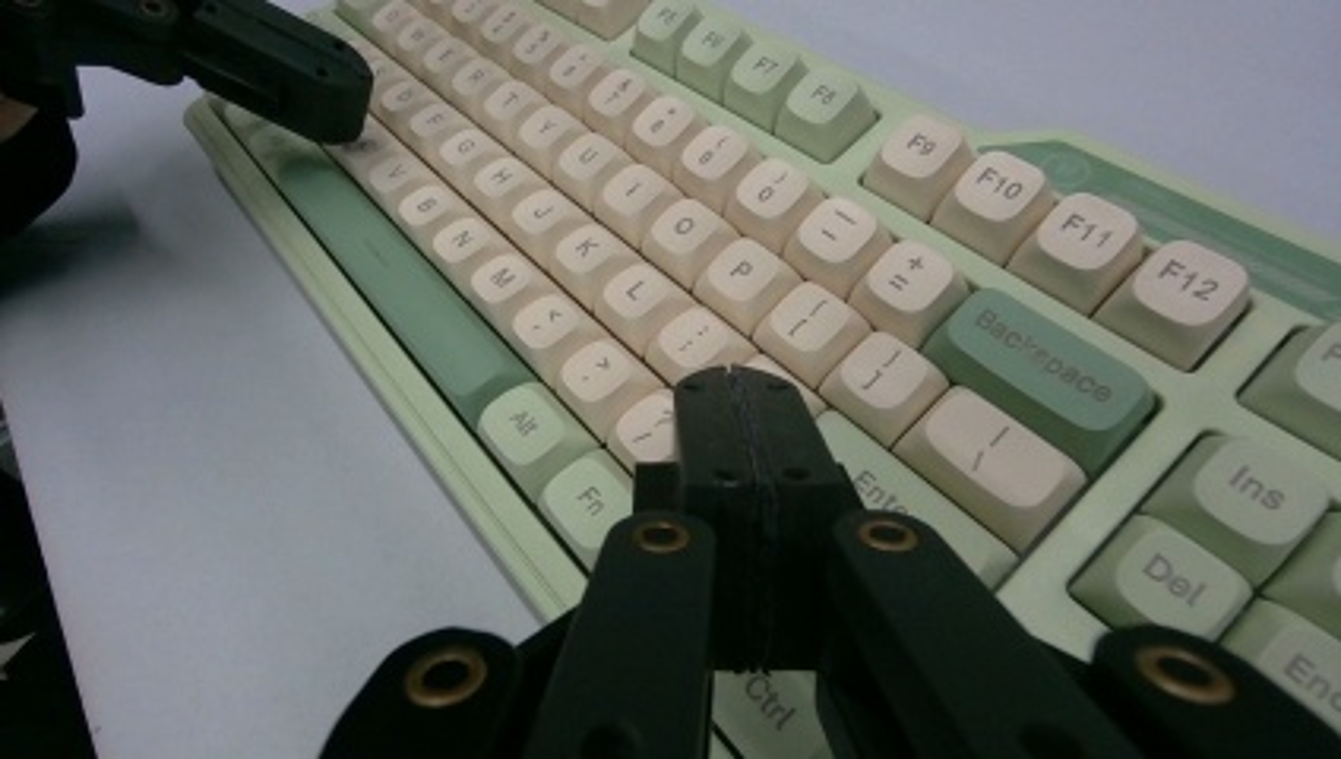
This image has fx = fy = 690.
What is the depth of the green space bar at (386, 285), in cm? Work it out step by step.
Physical size ≈ 1.6 cm
Edge pixels: (369, 301), (419, 257)
Apparent size = sqrt((419 - 369)^2 + (301 - 257)^2) = 67 px
Distance = focal length * physical size / apparent size = 690 * 1.6 / 67 = 16.5 cm
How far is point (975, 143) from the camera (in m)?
0.156
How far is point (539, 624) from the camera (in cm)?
14.8
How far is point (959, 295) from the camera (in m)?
0.134
